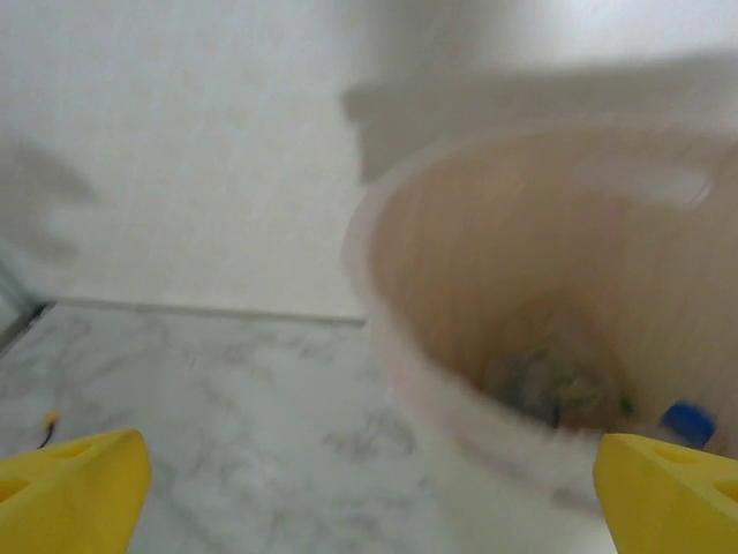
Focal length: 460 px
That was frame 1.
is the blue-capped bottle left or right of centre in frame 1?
right
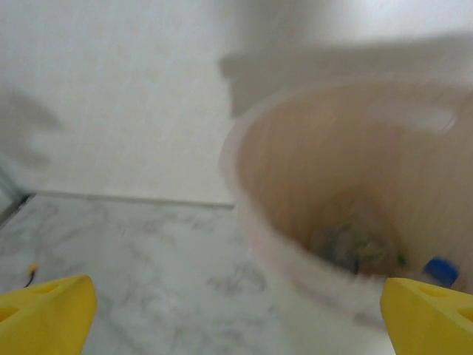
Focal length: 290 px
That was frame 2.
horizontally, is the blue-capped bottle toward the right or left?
right
